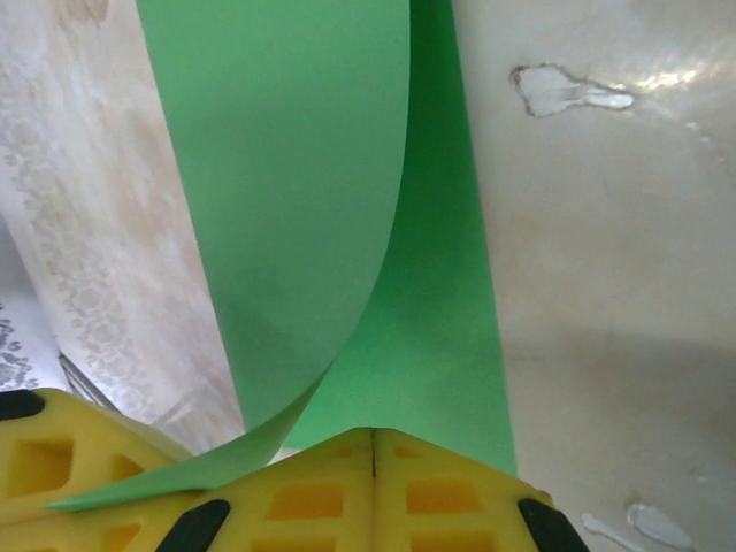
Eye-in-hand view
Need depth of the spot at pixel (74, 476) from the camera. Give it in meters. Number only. 0.079
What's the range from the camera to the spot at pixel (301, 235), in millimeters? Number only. 115
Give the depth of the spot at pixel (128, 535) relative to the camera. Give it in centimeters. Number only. 7.6
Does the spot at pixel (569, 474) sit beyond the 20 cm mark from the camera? No
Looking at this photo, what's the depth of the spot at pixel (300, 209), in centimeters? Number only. 11.2
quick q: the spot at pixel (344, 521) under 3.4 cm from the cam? No
